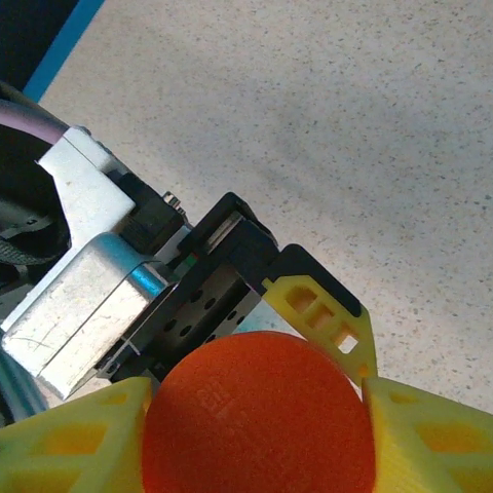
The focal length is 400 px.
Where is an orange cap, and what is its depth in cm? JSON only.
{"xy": [257, 415], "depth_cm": 7.9}
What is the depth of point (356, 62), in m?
0.392
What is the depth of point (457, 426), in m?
0.070
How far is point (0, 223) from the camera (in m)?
0.168
